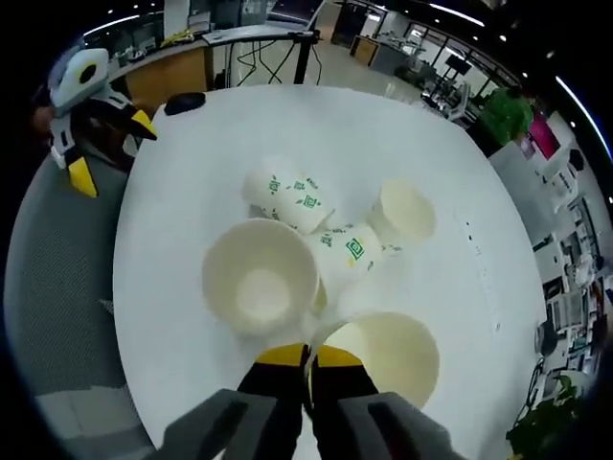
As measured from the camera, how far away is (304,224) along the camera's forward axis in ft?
0.616

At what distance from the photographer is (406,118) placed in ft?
1.469

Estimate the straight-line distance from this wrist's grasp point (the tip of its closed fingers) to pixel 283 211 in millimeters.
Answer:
112

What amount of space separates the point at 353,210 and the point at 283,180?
0.120 m

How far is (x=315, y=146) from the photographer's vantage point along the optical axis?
12.08 inches

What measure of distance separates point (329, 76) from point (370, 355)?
307.5 centimetres

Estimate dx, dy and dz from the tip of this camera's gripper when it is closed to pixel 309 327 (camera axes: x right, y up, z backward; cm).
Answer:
(-1.0, -3.2, -7.1)

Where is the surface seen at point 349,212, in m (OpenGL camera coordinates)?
(0.055, 0.043, -0.265)

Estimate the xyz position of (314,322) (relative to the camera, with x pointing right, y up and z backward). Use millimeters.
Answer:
(7, -83, -201)

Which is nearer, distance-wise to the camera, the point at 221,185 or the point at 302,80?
the point at 221,185

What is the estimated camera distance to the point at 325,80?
193.9 cm

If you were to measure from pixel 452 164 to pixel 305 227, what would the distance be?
49.0 centimetres

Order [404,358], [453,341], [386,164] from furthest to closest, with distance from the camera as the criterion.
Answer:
[386,164]
[453,341]
[404,358]

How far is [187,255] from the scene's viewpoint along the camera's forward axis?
200mm

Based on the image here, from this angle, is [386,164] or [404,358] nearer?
[404,358]

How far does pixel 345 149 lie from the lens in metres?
0.319

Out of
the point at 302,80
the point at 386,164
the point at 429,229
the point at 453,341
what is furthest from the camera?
the point at 302,80

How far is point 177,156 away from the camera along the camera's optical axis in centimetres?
25.1

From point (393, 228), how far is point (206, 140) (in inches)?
12.37

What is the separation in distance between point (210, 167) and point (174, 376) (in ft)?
0.907

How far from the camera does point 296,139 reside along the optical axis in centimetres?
30.6

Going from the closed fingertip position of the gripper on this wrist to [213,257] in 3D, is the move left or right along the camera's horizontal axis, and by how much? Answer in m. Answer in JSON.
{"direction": "left", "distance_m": 0.075}

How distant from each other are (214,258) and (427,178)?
403 mm

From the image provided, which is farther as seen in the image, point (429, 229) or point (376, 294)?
point (376, 294)

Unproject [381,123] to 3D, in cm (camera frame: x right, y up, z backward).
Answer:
(17.5, 29.1, -39.4)

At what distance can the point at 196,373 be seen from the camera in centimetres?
15.3

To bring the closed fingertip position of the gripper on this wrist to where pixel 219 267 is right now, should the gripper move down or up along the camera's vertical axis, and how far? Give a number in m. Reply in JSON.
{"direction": "up", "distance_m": 0.038}
